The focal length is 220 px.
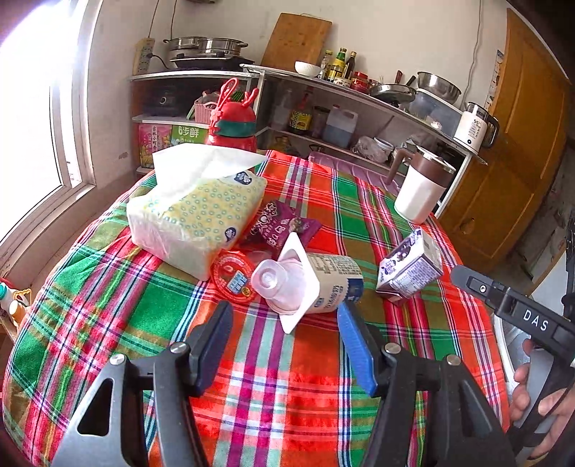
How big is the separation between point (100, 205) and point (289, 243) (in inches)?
50.39

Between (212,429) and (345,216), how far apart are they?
1.025 feet

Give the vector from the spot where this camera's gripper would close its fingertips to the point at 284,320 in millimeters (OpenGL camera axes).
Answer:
(1, -24, -41)

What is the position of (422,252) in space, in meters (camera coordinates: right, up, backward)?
(0.125, -0.005, -0.172)

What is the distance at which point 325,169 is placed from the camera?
427 mm

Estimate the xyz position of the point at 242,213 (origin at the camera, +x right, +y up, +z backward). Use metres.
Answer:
(-0.040, 0.032, -0.207)

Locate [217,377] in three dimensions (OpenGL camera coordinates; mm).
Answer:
(-47, -93, -133)

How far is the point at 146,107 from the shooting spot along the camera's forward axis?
868 millimetres

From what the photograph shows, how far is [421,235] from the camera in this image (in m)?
0.191

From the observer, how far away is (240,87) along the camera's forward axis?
2.478 ft

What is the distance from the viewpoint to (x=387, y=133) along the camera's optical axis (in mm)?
1111

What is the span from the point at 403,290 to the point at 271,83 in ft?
3.670

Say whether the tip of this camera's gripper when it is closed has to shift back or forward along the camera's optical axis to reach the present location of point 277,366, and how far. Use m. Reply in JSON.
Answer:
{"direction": "forward", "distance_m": 0.020}

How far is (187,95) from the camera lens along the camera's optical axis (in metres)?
0.850

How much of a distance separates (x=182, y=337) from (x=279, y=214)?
14.6 cm

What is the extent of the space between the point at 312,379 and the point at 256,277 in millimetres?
91

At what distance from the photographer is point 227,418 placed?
0.112 metres

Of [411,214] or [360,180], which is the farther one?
[360,180]

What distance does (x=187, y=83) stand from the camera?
31.92 inches

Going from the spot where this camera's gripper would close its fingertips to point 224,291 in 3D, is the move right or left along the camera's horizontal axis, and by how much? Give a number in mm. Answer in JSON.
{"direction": "left", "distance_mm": 50}

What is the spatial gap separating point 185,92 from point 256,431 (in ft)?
4.149

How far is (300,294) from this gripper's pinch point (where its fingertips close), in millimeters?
19

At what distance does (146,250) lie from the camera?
195 mm

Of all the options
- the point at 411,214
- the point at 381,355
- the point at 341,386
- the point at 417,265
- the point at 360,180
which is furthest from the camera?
the point at 360,180

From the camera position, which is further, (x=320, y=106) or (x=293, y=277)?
(x=320, y=106)

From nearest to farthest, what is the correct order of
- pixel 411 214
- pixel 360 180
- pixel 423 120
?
1. pixel 411 214
2. pixel 360 180
3. pixel 423 120
